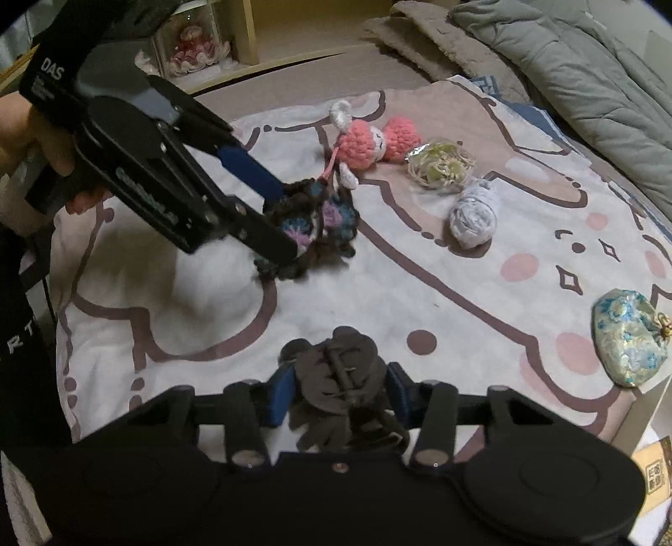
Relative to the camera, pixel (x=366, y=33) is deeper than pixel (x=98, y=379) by 23 in.
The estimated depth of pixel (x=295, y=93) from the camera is 20 in.
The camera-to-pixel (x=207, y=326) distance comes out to 9 in.
